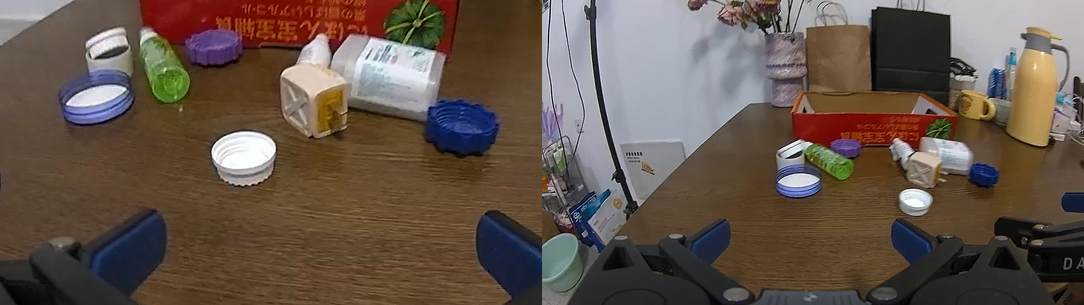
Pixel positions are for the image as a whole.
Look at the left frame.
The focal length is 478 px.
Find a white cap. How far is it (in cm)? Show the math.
Pixel: (245, 156)
Opposite edges: (211, 159), (275, 159)
Span in pixels = 275 - 211 = 64 px
True span ≈ 4.1 cm
Distance from the camera = focal length · true span / span in pixels = 478 · 4.1 / 64 = 30.6 cm
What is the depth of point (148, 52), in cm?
40.2
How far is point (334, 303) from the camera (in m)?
0.220
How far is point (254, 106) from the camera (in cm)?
38.3
